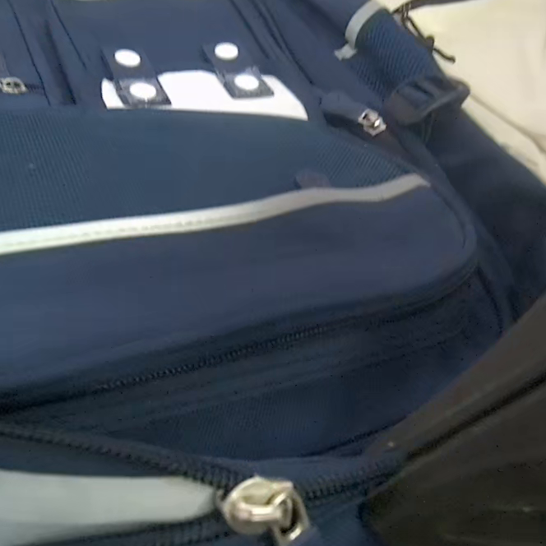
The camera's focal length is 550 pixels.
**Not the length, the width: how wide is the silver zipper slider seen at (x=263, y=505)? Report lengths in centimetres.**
Close to 1.4 centimeters.

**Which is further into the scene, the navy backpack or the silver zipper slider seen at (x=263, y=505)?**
It's the navy backpack.

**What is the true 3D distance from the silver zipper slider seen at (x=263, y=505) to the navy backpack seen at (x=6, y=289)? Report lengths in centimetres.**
My estimate is 9.3 centimeters.

